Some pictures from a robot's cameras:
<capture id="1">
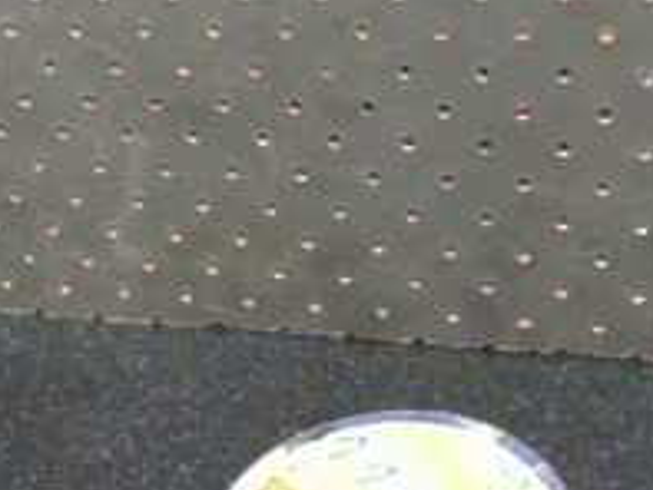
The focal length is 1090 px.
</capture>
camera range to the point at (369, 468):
28.0 centimetres
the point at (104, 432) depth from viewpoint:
37.5 centimetres
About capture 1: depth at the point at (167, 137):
38.9 centimetres
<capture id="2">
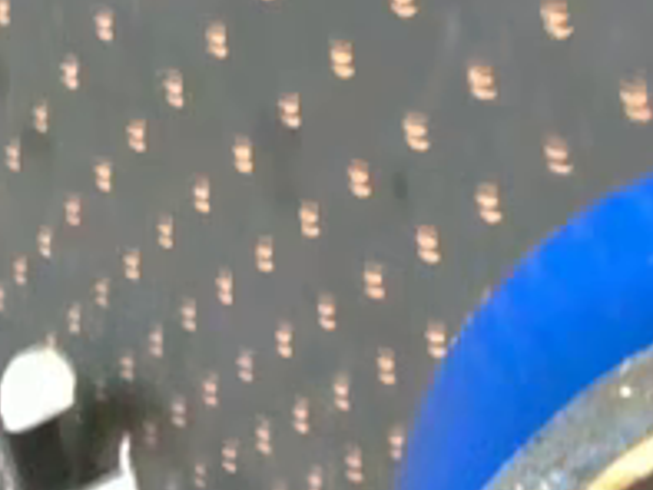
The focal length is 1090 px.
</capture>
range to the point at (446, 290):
21.9 centimetres
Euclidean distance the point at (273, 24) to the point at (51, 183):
8.2 centimetres
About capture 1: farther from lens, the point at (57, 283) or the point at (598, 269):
The point at (57, 283)
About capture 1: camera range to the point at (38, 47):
38.9 centimetres
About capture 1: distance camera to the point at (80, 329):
43.0 centimetres
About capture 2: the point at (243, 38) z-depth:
20.8 centimetres
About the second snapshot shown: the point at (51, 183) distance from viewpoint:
25.8 centimetres
